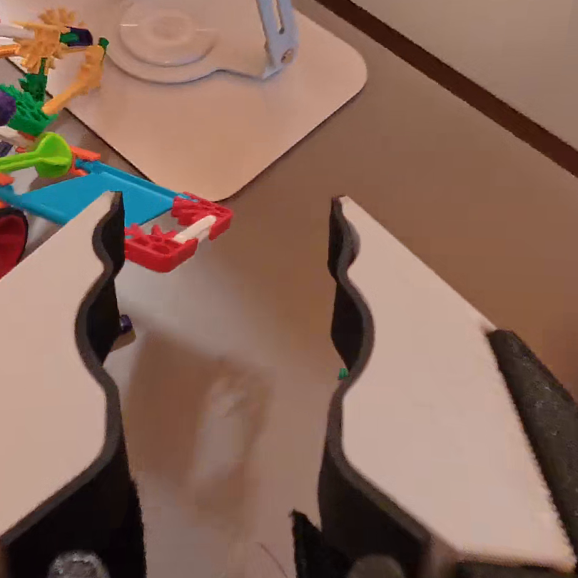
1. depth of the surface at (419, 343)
About 9.2 cm from the camera.
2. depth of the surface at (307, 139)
About 34.2 cm from the camera.
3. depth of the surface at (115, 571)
About 22.6 cm from the camera.
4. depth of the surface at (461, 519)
About 6.8 cm from the camera.
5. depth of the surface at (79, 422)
About 7.4 cm from the camera.
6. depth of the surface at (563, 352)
About 30.5 cm from the camera.
